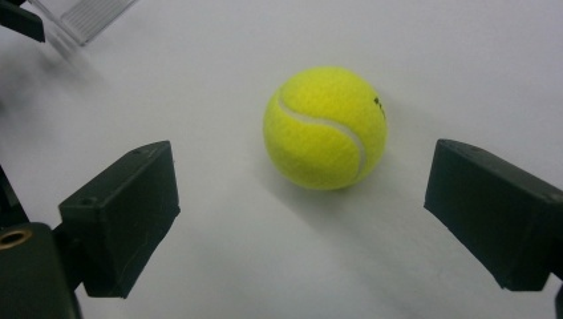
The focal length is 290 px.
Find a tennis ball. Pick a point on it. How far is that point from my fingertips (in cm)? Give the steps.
Where the fingertips would meet: pixel (303, 176), depth ≈ 11.2 cm
Tennis ball: pixel (325, 125), depth ≈ 12.6 cm
Forward = object depth - fingertip depth = 12.6 - 11.2 = 1.4 cm
Right of the fingertips ≈ 1.1 cm
Down from the fingertips ≈ -2.1 cm
Total distance = √(forward² + right² + down²) = √(1.4² + 1.1² + (-2.1)²) = 2.8 cm
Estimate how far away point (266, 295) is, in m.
0.159
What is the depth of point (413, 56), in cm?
20.3
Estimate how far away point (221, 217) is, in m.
0.188
